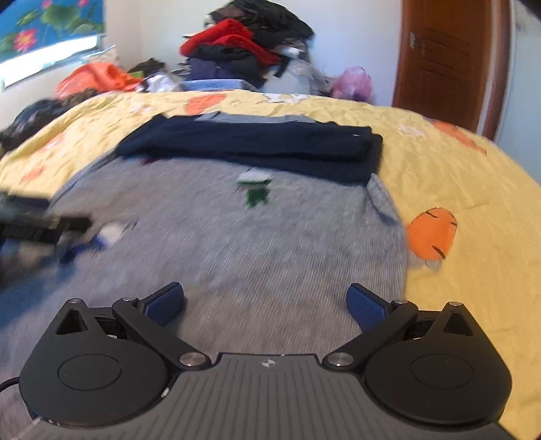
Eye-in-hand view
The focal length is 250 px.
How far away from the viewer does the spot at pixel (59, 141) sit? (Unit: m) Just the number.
0.420
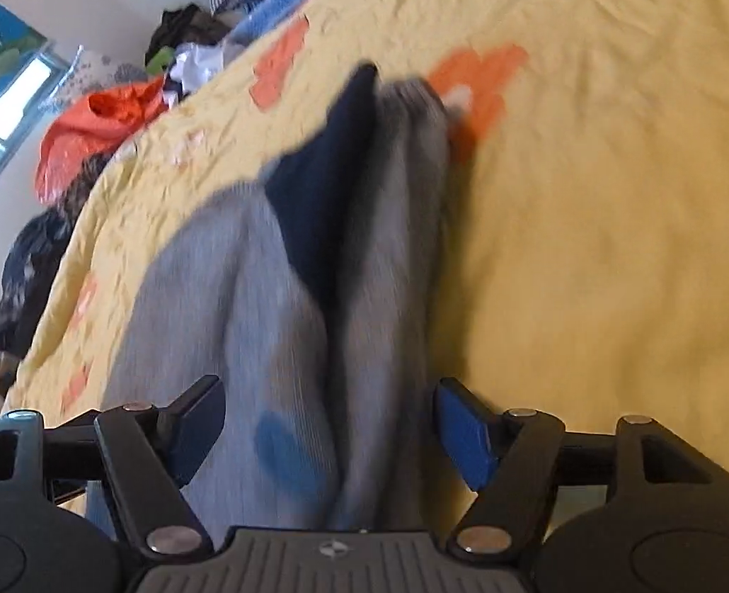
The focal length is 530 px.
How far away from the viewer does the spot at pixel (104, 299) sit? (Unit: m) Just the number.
0.544
